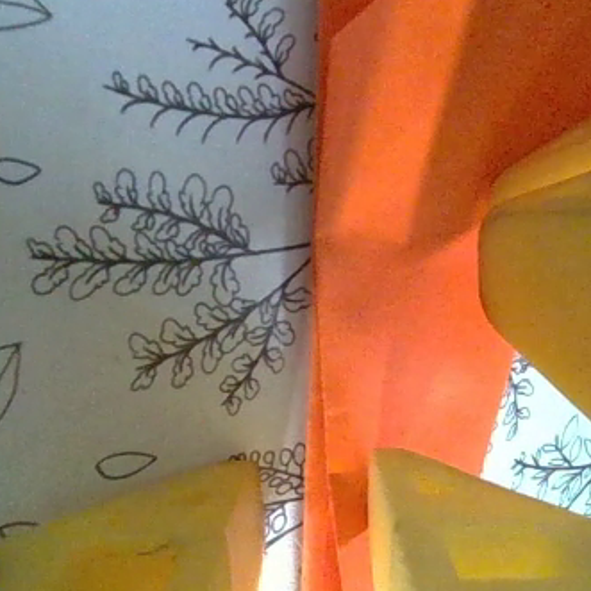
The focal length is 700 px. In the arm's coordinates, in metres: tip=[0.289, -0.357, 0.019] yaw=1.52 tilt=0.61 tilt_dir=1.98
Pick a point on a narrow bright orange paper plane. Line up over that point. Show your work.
Narrow bright orange paper plane: pixel (470, 70)
Where the gripper would land: (300, 477)
Gap right in the picture ~ 0.023 m
Gap up in the picture ~ 0.055 m
Picture right, in the arm's axes = (cos(yaw), sin(yaw)) = (cos(1.52), sin(1.52)) = (0.051, 0.999)
Picture up, in the arm's axes = (-sin(yaw), cos(yaw)) = (-0.999, 0.051)
Move = gap right * picture right + gap up * picture up = 0.023 * (0.051, 0.999) + 0.055 * (-0.999, 0.051) = (-0.054, 0.026) m
Goal = tip + move = (0.289, -0.357) + (-0.054, 0.026) = (0.235, -0.331) m
Distance to move = sqrt((-0.054)**2 + 0.026**2) = 0.060 m
Already lined up (within 0.02 m)? 0.060 >= 0.02, so no
